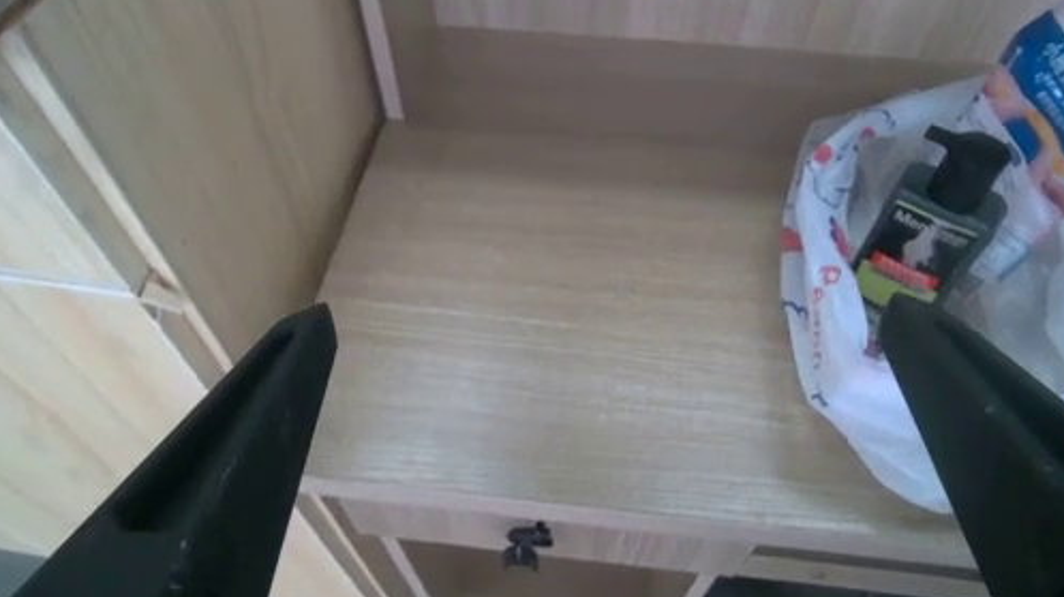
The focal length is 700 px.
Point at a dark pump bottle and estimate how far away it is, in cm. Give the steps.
Position in the image: (940, 215)
Edge pixels: (885, 203), (976, 255)
Size in the image = sqrt((976 - 885)^2 + (255 - 203)^2) = 105 px
Actual size: about 6.1 cm
Depth = focal length * actual size / size in the image = 700 * 6.1 / 105 = 40.7 cm
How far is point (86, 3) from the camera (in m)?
0.280
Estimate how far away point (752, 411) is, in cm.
43.9
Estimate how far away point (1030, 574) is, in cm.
9.0
